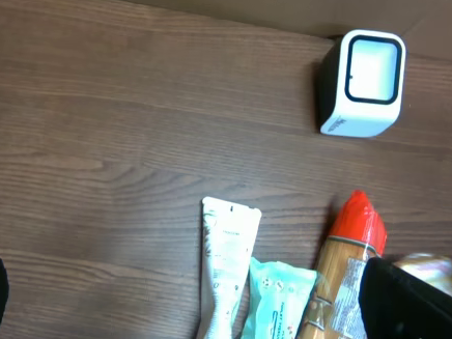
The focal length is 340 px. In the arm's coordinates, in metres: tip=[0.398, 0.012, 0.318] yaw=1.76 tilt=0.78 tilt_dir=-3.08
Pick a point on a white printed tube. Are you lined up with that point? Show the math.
White printed tube: at (231, 220)
Spot straight below the gripper: (142, 269)
Error right in the image ≈ 0.105 m
Error up in the image ≈ 0.059 m
Image right, in the arm's axes = (cos(yaw), sin(yaw)) = (cos(1.76), sin(1.76)) = (-0.188, 0.982)
Image up, in the arm's axes = (-sin(yaw), cos(yaw)) = (-0.982, -0.188)
Move = error right × image right + error up × image up = 0.105 × (-0.188, 0.982) + 0.059 × (-0.982, -0.188) = (-0.078, 0.092) m
New position = tip + move = (0.398, 0.012) + (-0.078, 0.092) = (0.320, 0.104) m
Distance to move = √((-0.078)² + 0.092²) = 0.121 m
Lined up (within 0.02 m)? 0.121 ≥ 0.02, so no
